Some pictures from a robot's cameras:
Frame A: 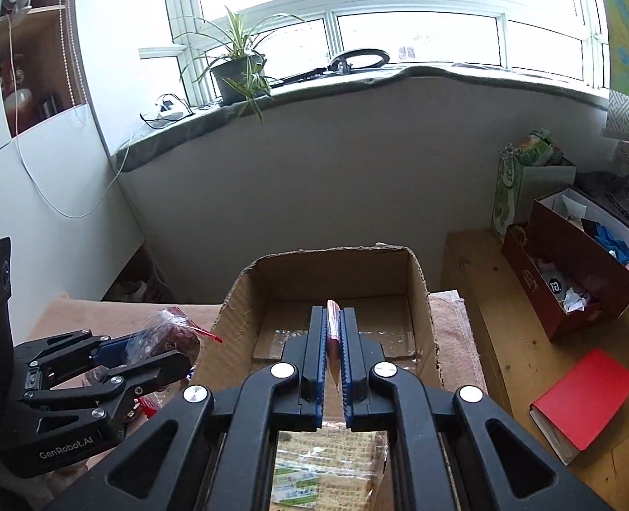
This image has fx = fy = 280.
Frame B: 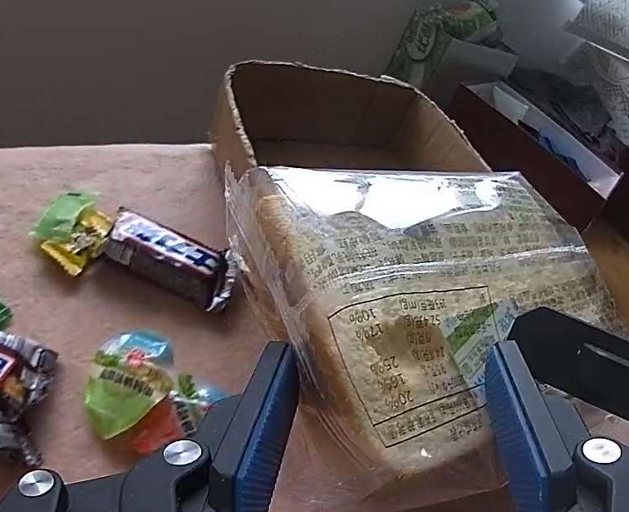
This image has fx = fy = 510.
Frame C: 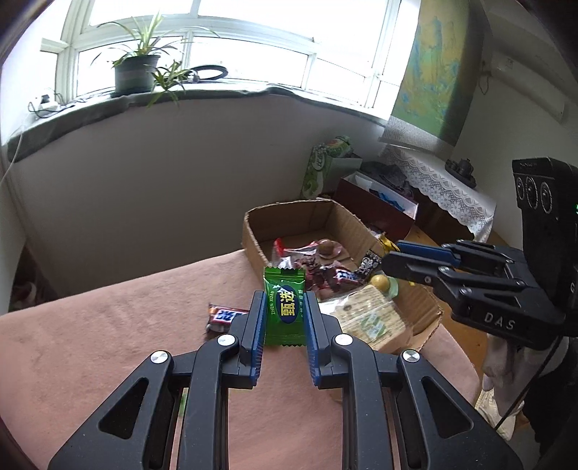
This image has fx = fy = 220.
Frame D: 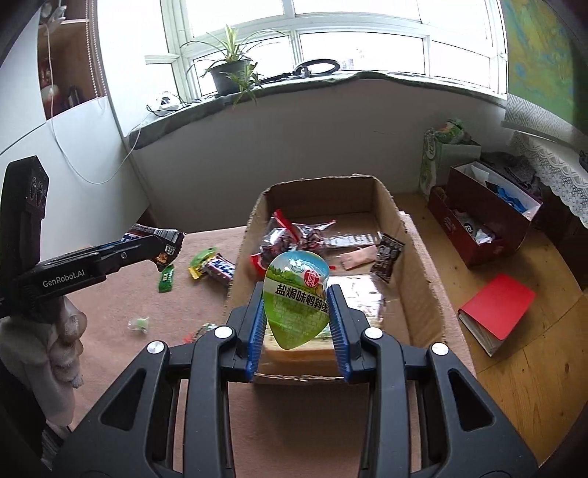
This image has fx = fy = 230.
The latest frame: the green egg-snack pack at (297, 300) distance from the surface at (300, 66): 120.8 cm
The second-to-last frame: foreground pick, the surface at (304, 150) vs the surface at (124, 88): The surface at (124, 88)
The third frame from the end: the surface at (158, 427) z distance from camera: 20.0 cm
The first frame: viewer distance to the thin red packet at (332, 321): 10.9 cm
